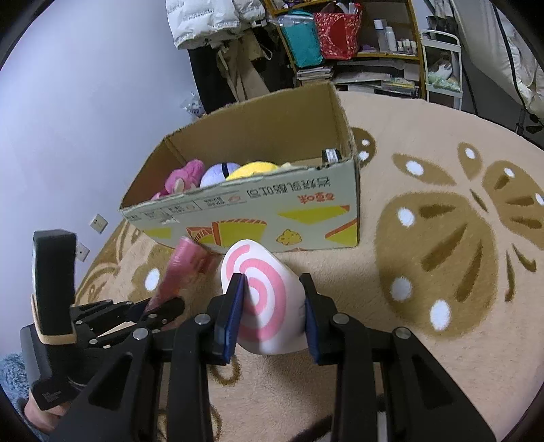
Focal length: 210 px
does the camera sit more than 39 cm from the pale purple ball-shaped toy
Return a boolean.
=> false
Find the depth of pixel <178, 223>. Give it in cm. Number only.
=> 19.1
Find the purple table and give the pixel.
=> not found
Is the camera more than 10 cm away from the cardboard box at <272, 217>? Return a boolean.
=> true
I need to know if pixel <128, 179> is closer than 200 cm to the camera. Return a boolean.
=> true
